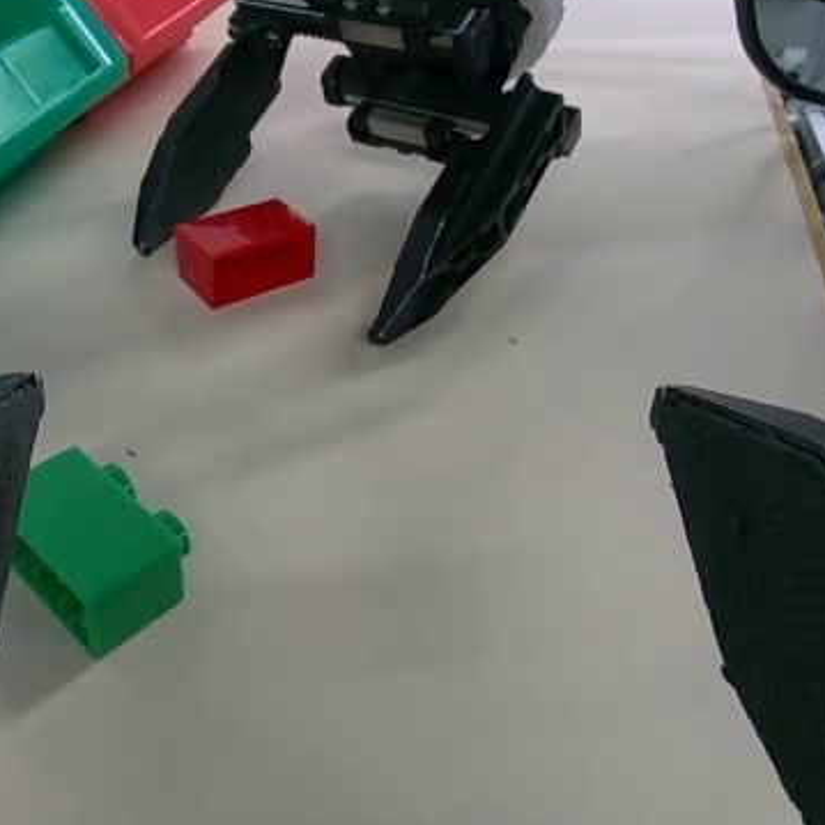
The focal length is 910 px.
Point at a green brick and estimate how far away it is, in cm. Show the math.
Position in the image: (99, 557)
Opposite edges: (40, 595), (139, 506)
Size in the image = √((139 − 40)² + (595 − 506)²) = 133 px
Physical size ≈ 2.3 cm
Distance from the camera = focal length × physical size / size in the image = 910 × 2.3 / 133 = 15.7 cm
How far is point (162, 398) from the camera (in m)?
0.201
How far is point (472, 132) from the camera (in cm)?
24.4
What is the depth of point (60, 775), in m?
0.131
